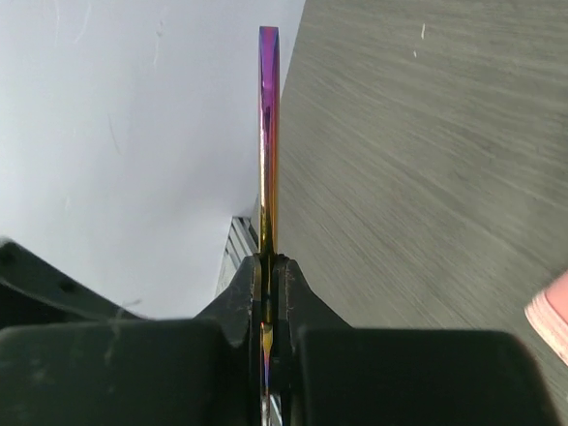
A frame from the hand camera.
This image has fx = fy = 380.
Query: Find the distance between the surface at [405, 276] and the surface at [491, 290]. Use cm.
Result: Best guess: 7.7 cm.
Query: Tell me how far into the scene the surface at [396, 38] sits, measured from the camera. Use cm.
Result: The camera is 33.8 cm from the surface at [396, 38].
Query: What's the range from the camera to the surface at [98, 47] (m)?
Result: I'd estimate 0.498 m.
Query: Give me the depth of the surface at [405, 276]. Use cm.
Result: Roughly 31.7 cm from the viewpoint.
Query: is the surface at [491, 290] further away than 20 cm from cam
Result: Yep.
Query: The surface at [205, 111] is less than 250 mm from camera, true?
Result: Nope.
